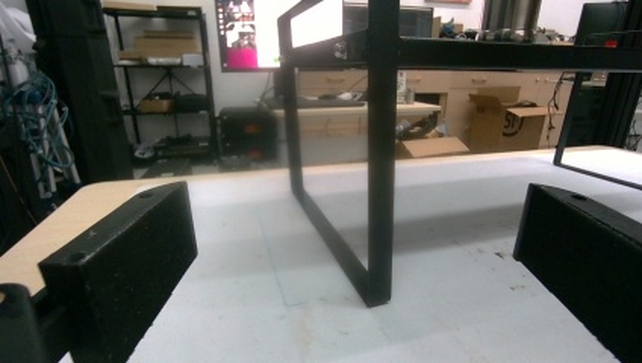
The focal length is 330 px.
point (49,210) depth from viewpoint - 1.71 m.
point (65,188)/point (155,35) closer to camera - Point (65,188).
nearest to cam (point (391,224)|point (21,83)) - Point (391,224).
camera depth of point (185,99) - 2.66 m.
